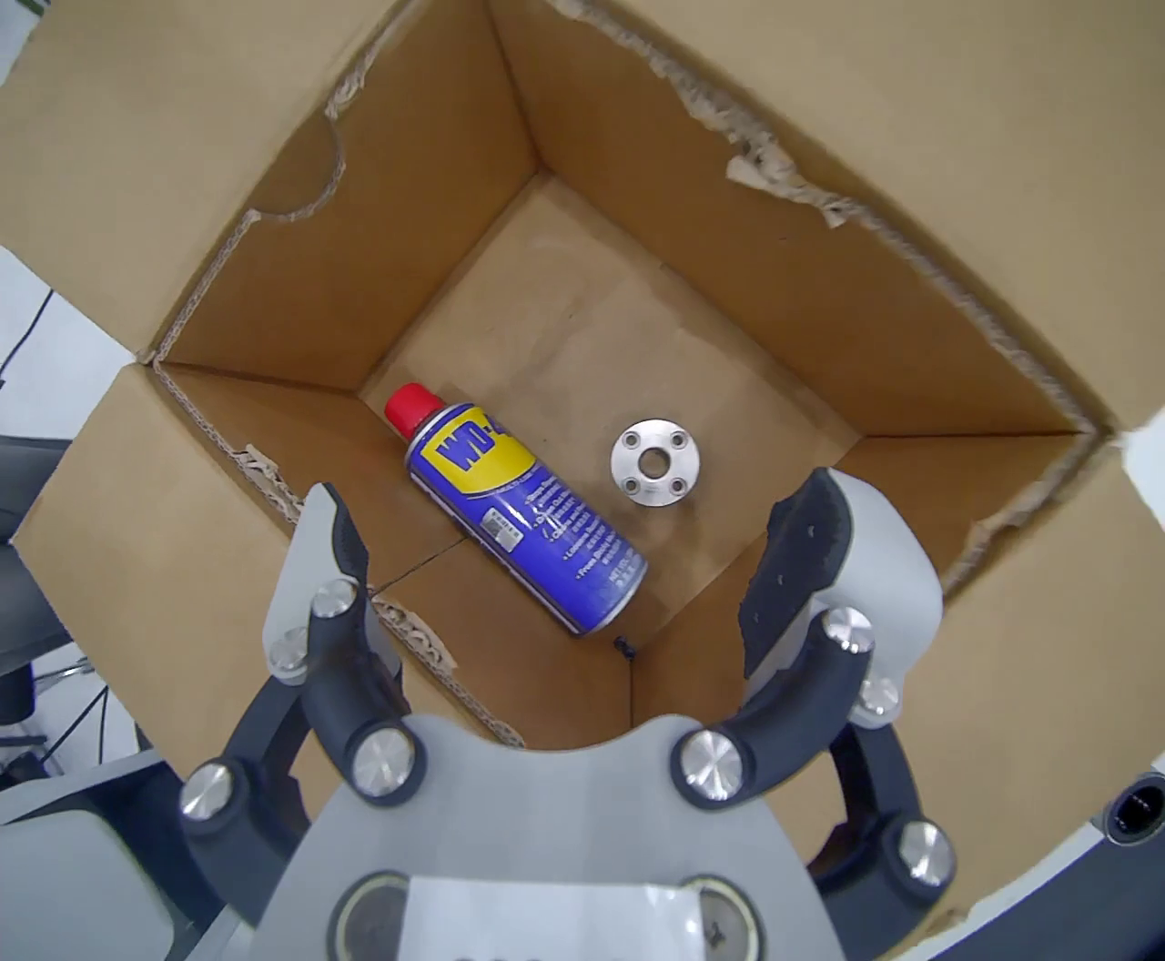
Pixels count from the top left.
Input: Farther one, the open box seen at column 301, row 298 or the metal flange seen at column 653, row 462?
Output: the metal flange
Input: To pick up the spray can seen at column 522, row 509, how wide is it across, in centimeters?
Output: 6.0 centimeters
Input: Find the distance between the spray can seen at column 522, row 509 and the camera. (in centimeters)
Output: 25.6 centimeters
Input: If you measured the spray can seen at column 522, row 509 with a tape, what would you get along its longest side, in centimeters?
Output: 20.0 centimeters
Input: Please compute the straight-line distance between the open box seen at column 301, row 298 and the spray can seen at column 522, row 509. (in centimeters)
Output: 17.2 centimeters
